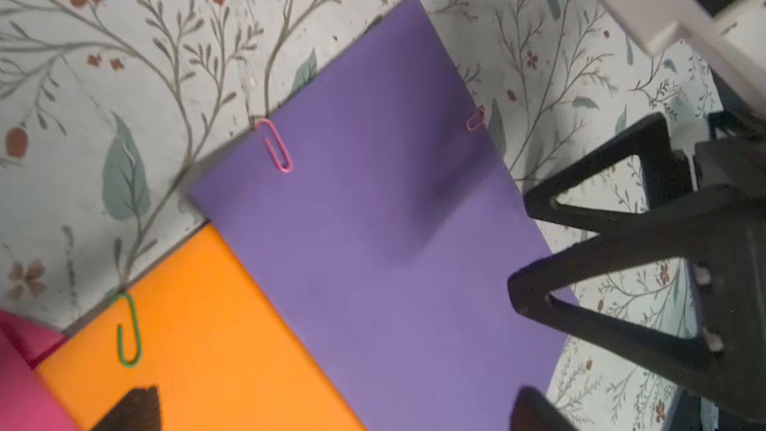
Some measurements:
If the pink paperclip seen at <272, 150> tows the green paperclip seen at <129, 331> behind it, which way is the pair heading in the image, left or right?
Right

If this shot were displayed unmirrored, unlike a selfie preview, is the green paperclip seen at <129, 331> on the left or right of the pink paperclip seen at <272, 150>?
Left

